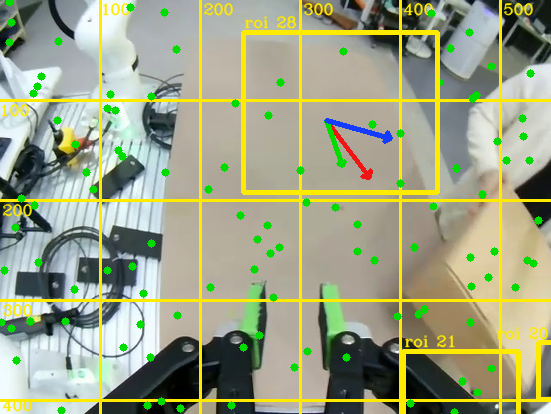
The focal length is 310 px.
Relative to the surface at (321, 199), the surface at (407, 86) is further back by 1.74 m.
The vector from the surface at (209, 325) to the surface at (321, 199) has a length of 0.33 m.
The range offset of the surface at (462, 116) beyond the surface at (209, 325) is 1.89 m.
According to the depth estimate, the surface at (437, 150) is 2.08 m from the camera.
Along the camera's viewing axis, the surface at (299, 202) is 0.63 m out.
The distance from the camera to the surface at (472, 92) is 2.65 m.
